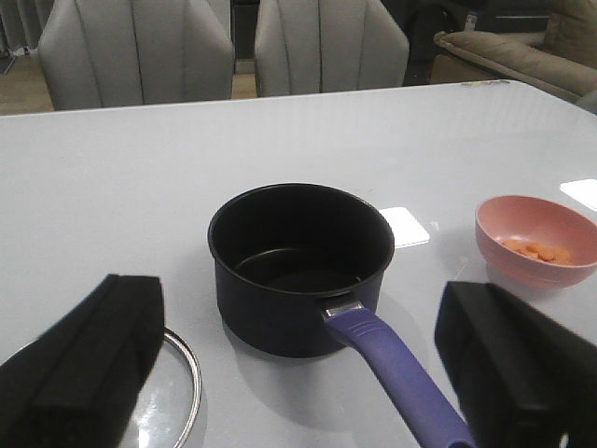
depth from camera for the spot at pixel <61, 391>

About 7.0 centimeters.

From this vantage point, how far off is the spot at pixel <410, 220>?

About 59.2 centimeters.

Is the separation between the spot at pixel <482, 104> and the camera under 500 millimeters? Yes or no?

No.

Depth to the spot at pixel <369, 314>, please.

About 34.0 centimeters.

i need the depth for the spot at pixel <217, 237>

About 43.1 centimeters.

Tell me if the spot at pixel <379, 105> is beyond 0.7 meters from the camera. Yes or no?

Yes.

